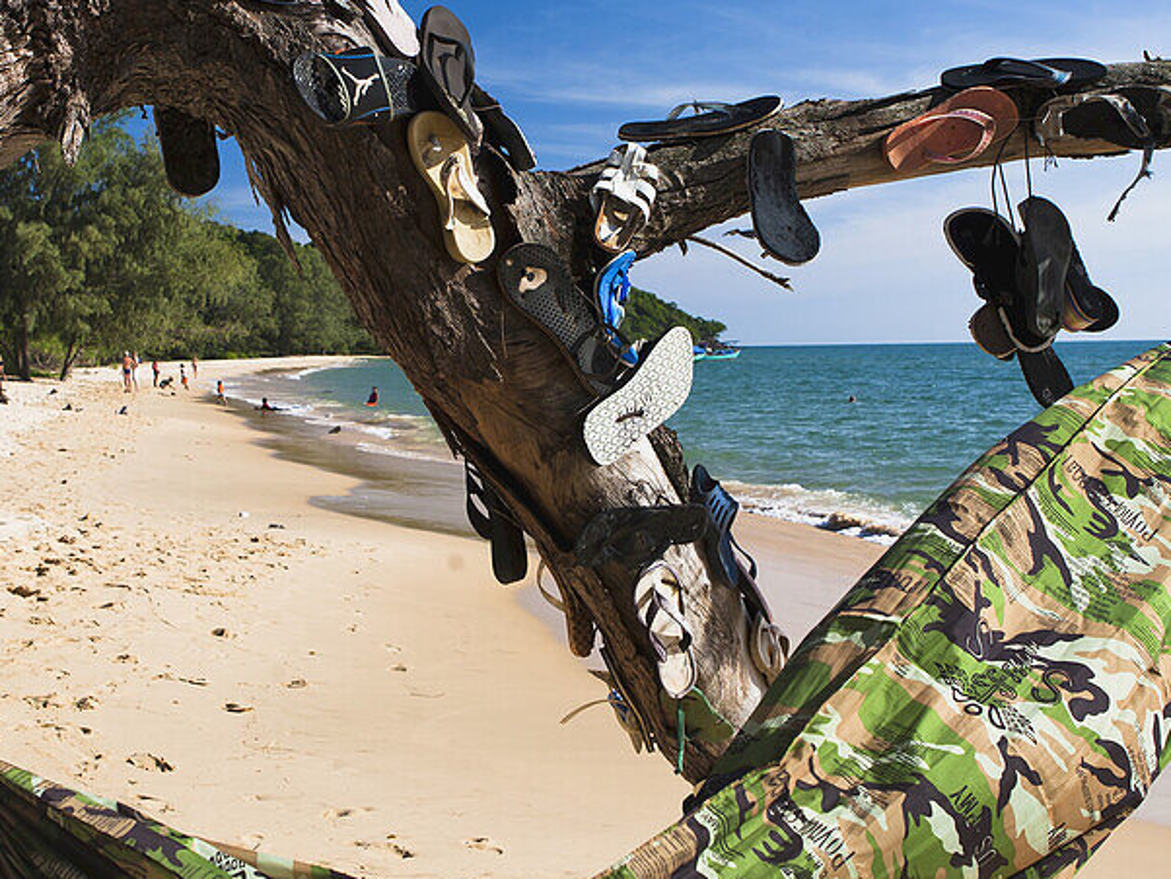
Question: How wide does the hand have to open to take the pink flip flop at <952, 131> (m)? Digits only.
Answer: 0.10

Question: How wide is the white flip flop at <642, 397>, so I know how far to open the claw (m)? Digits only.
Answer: 0.08

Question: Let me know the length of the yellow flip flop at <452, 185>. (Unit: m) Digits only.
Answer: 0.22

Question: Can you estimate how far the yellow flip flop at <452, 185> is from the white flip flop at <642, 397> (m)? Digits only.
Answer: 0.40

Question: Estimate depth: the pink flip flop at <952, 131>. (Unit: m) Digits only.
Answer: 1.87

